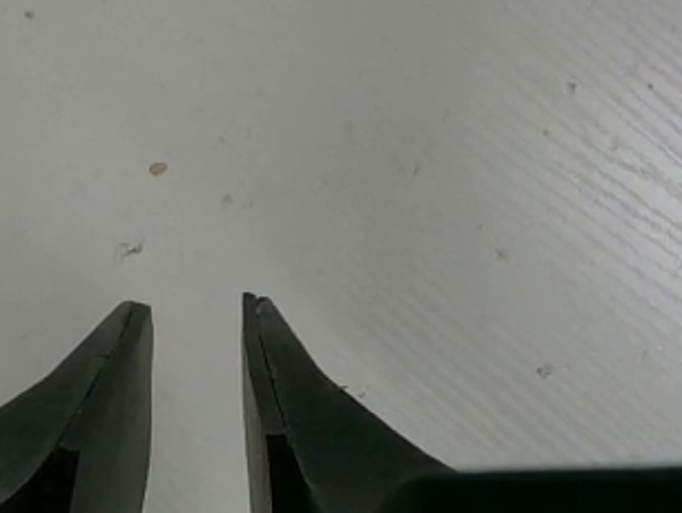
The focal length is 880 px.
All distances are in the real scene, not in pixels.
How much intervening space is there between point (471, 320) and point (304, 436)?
0.179 meters

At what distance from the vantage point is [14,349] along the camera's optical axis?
27.5cm

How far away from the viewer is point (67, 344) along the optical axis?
0.273 metres

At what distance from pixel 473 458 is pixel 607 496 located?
232 millimetres

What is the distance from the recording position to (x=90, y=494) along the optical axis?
80mm

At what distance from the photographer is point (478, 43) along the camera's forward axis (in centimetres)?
26.6

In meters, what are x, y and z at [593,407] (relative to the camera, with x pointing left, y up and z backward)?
(-0.069, -0.042, -0.258)

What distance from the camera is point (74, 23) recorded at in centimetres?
27.9

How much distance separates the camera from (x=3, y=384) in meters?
0.275

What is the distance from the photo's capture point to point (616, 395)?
258 millimetres

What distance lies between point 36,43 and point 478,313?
165 millimetres

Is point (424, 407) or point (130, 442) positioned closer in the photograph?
point (130, 442)

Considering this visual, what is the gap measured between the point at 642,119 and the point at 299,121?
0.099m

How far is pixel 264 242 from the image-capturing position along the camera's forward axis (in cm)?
26.9

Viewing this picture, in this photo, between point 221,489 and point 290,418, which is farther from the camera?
point 221,489

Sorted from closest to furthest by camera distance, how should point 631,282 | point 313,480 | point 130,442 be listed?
point 313,480
point 130,442
point 631,282

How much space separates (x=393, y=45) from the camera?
0.269m

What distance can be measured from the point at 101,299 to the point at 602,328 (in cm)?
14.9

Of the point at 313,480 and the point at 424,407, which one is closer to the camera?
the point at 313,480

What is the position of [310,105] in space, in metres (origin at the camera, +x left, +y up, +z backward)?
(0.010, 0.046, -0.270)

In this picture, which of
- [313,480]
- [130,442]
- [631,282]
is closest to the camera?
[313,480]

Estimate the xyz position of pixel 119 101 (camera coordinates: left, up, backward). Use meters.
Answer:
(0.071, 0.050, -0.276)

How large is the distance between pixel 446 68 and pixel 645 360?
100 mm
